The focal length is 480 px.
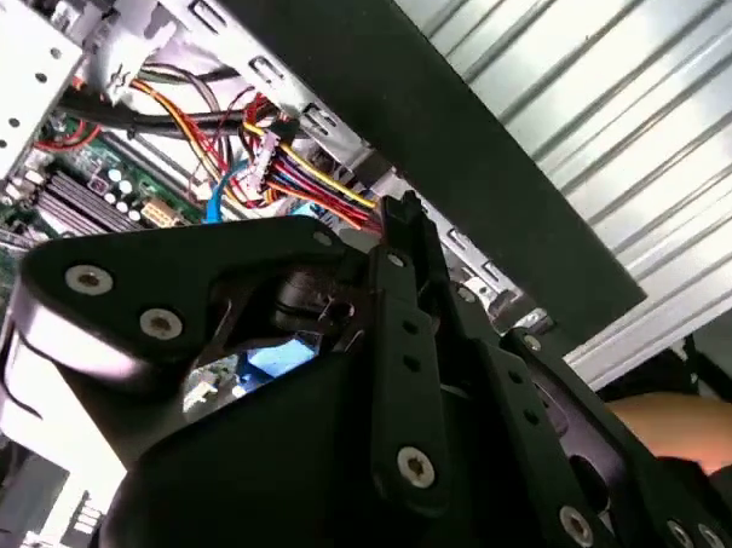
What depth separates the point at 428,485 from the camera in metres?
0.063

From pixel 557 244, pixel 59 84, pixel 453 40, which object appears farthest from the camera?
pixel 453 40

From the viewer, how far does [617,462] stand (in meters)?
0.094

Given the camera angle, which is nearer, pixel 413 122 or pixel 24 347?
pixel 24 347

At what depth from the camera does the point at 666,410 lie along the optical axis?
0.522m

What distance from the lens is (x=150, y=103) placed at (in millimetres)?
315

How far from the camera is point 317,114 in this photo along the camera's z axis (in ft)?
0.524

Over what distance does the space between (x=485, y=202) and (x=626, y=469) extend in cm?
10.6

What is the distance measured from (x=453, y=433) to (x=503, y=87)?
30.1 cm

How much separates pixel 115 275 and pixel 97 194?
30.1 centimetres

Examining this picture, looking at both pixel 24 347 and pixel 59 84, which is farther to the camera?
pixel 59 84

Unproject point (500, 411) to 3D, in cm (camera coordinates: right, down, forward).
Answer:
(2.4, 2.4, 8.4)

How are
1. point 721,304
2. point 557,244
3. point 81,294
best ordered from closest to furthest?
1. point 81,294
2. point 557,244
3. point 721,304

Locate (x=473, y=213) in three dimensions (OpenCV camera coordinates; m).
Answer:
(0.040, -0.023, 0.178)

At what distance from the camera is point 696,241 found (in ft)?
1.314

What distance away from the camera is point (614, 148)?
35.6cm

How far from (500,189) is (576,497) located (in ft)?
0.396

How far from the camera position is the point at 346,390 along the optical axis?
0.271 ft

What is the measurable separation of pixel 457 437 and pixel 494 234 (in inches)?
4.48

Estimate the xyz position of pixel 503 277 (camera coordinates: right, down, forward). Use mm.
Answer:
(58, 1, 200)

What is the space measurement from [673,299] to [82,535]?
1.779 feet

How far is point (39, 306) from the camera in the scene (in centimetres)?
6.5

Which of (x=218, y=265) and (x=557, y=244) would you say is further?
(x=557, y=244)
